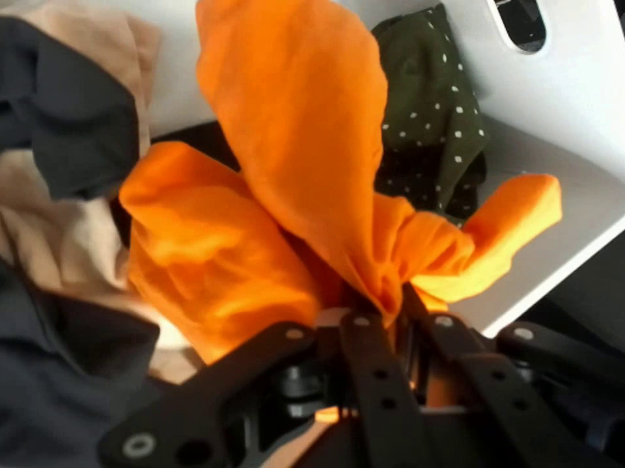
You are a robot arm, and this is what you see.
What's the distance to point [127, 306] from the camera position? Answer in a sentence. From the lens, point [127, 306] is about 23.9 cm away.
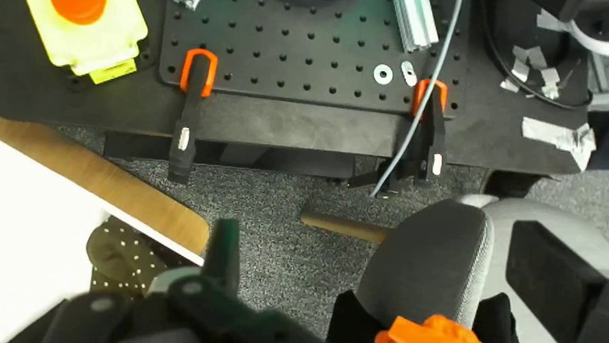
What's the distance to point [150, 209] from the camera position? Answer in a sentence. From the lens, point [150, 209] is about 57.9 cm away.
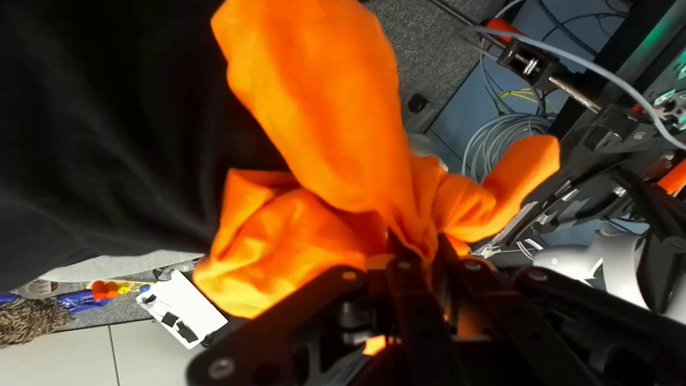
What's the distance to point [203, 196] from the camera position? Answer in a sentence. From the lens, point [203, 196] is about 16.0 cm away.
